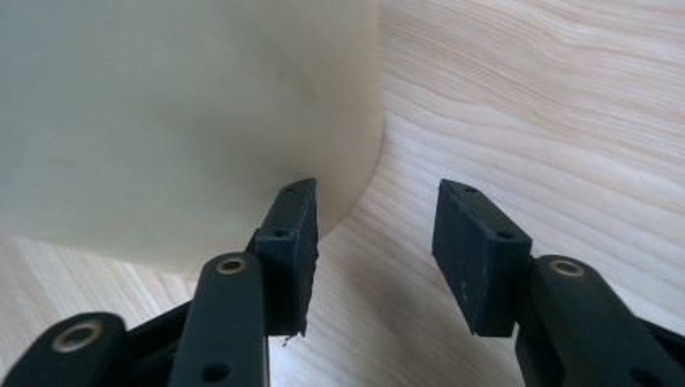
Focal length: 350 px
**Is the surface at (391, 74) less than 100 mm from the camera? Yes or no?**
no

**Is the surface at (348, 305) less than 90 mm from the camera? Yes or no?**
no

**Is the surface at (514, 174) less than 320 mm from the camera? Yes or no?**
yes

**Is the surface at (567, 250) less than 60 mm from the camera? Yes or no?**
no

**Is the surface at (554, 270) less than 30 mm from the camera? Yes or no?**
no

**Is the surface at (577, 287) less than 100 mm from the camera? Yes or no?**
yes

